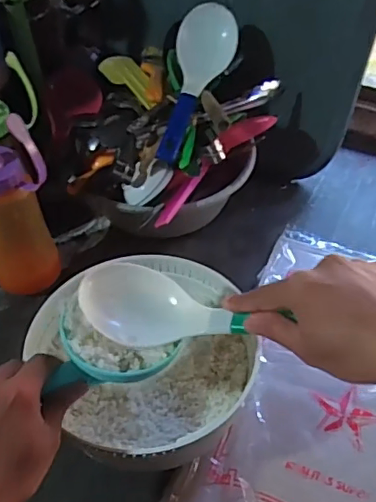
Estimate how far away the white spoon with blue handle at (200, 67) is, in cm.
60.6
